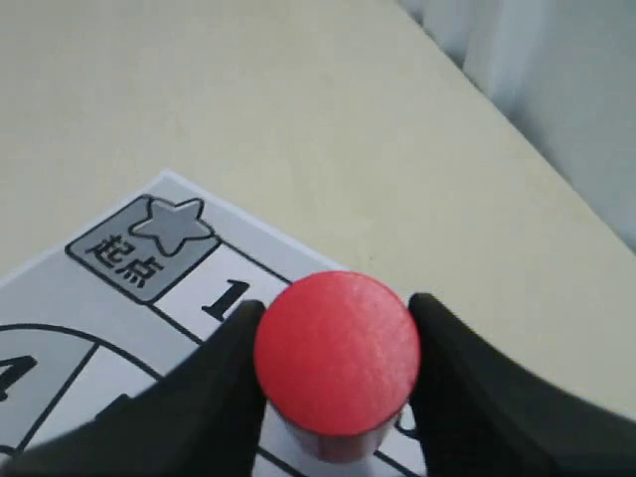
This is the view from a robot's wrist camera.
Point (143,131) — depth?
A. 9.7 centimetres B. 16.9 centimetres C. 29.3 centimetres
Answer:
C
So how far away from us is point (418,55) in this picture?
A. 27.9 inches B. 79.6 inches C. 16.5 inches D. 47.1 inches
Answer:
C
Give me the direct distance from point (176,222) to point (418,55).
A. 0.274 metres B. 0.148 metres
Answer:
A
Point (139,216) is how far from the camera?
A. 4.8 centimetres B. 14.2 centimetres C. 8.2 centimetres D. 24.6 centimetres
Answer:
D
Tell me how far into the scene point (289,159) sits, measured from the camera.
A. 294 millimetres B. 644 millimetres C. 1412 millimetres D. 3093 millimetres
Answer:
A
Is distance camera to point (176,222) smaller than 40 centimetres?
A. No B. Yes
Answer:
B
